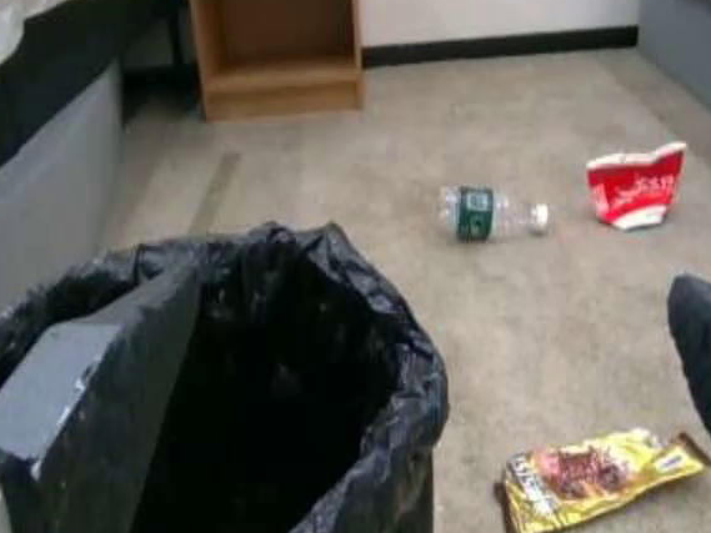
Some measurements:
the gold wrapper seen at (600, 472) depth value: 23.4 in.
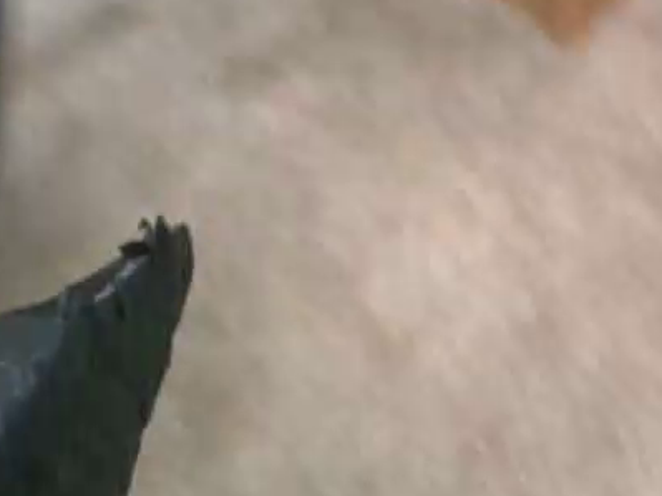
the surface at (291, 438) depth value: 17.3 in.
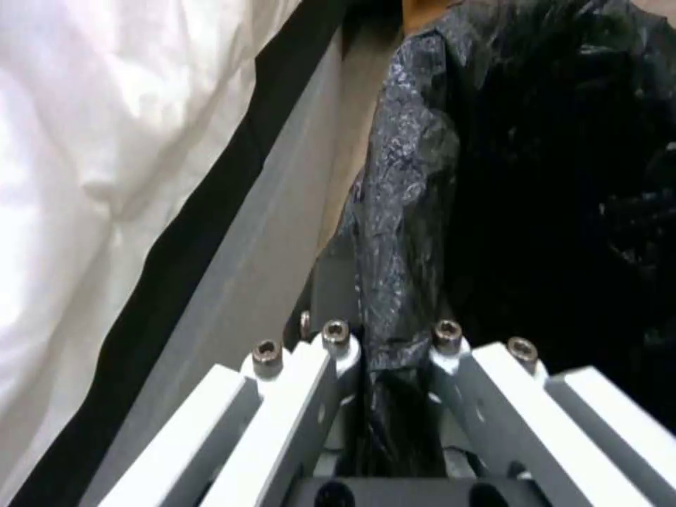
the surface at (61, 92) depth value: 8.3 in.
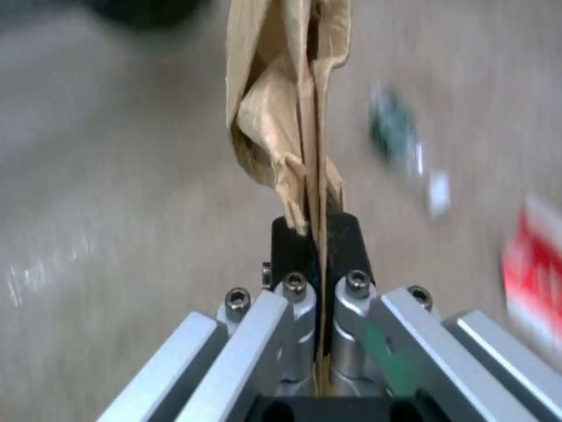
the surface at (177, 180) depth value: 18.8 in.
